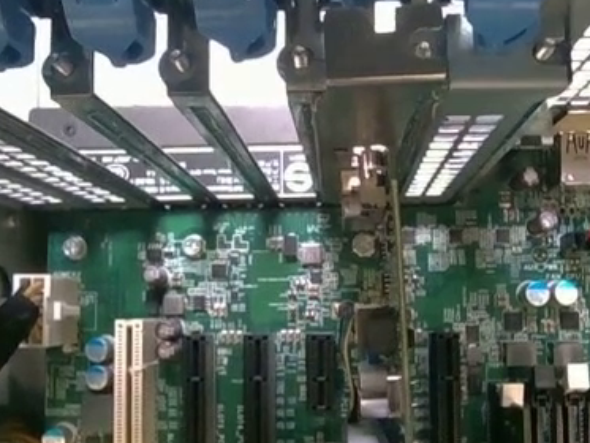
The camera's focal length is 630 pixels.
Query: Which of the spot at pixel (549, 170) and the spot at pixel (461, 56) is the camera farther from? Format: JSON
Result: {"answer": "spot at pixel (549, 170)"}
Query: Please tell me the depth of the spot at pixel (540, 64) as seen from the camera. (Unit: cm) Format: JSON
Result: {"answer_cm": 10.4}
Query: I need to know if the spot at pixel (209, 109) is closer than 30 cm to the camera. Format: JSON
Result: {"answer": true}
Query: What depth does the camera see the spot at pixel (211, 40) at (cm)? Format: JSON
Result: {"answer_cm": 10.7}
